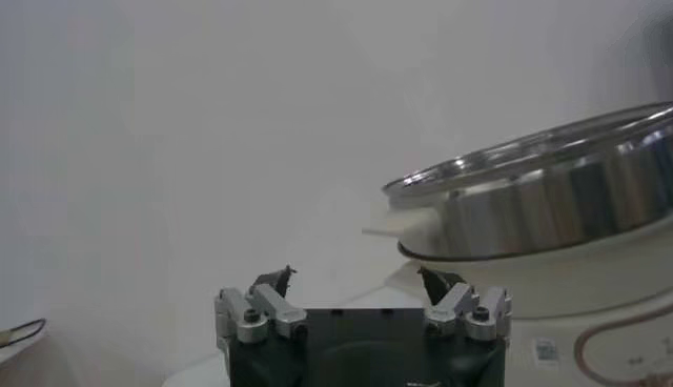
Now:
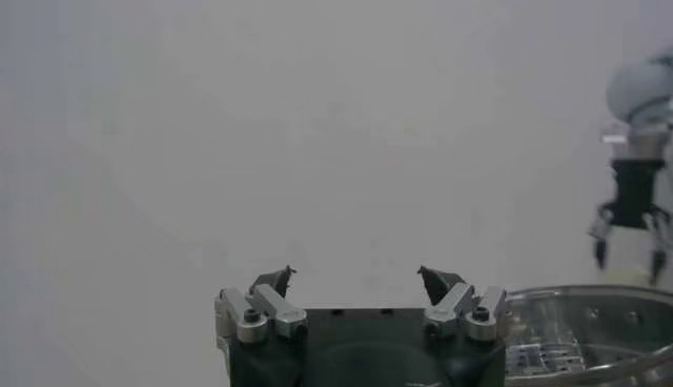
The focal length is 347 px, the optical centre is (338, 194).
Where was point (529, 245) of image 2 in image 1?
[511, 119]
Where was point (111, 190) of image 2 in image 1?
[73, 84]
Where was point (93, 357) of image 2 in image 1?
[90, 255]
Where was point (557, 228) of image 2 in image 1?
[538, 101]
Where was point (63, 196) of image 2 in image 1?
[17, 92]
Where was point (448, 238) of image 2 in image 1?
[432, 115]
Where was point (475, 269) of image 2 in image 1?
[459, 145]
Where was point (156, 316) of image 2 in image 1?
[147, 211]
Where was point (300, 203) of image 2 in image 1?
[280, 87]
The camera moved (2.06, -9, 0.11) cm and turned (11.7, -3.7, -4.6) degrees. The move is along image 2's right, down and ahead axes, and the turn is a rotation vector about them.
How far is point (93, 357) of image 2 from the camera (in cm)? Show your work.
In image 1: (90, 255)
Lens distortion: small
Without the rotation = (90, 255) rotated by (-11.7, 3.7, 4.6) degrees = (104, 307)
Shift in y = 307 − 357 = -50 px
Pixels from centre = 307 − 194 = 113 px
Depth = (focal length × move down − pixels from centre × move ahead) / shift = (347 × (-9) − 113 × 0.11) / (-50) = (-3123 − 12.43) / (-50) = -3135.43 / (-50) = 62.7 cm
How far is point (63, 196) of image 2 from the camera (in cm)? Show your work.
In image 1: (17, 92)
Lens distortion: small
Without the rotation = (17, 92) rotated by (-11.7, 3.7, 4.6) degrees = (74, 147)
Shift in y = 147 − 196 = -49 px
Pixels from centre = 147 − 194 = -47 px
Depth = (focal length × move down − pixels from centre × move ahead) / shift = (347 × (-9) − (-47) × 0.11) / (-49) = (-3123 − (-5.17)) / (-49) = -3117.83 / (-49) = 63.6 cm
